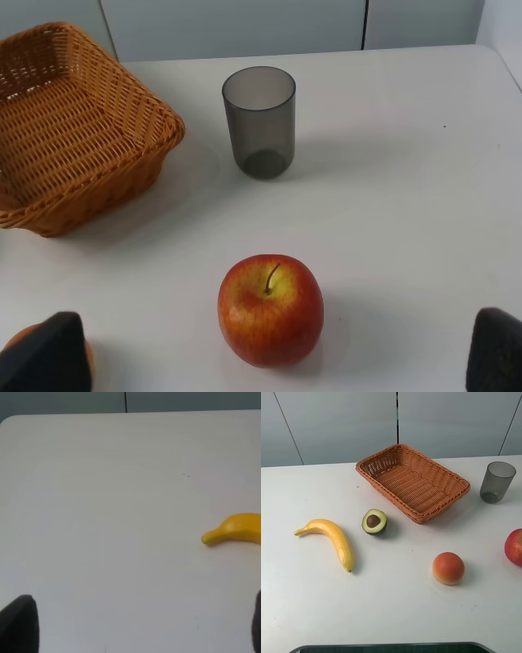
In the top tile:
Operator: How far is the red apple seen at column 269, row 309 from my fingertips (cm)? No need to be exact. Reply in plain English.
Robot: The red apple seen at column 269, row 309 sits 22 cm from the gripper's fingertips.
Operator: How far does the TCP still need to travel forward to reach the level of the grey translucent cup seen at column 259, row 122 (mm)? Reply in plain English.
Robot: The approach-axis offset between the TCP and the grey translucent cup seen at column 259, row 122 is 342 mm.
